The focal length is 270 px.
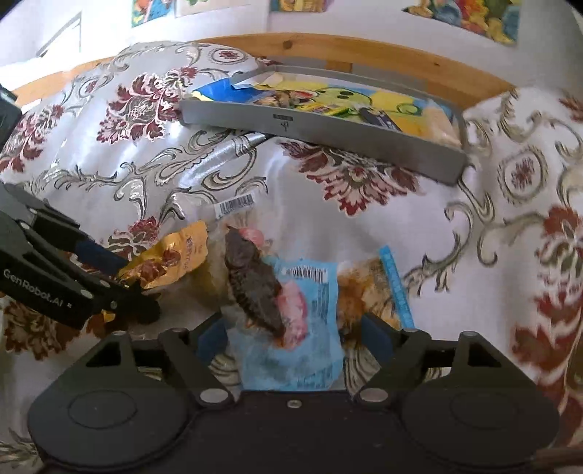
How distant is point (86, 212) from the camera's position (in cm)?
24.2

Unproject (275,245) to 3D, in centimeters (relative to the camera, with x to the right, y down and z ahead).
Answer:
(-1.5, -0.4, 21.6)

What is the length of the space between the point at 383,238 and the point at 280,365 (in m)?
0.118

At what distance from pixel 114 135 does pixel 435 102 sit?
51.0 cm

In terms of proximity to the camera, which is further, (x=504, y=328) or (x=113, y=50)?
(x=113, y=50)

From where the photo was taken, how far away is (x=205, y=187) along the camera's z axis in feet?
0.779

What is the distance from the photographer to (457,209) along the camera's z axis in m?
0.192

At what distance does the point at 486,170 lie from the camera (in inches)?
8.54

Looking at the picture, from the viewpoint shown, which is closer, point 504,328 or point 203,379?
point 203,379

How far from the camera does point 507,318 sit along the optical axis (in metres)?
0.128

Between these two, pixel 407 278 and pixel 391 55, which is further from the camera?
pixel 391 55

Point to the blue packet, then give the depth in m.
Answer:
(302, 350), 0.140 m

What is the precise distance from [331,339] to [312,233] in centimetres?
9.2

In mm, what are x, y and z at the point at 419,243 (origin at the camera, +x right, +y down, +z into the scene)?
(94, -6, 191)

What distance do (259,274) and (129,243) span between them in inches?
6.05

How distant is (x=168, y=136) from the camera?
1.080 ft

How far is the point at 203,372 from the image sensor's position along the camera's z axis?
0.065 meters

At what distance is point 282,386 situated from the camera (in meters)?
0.127
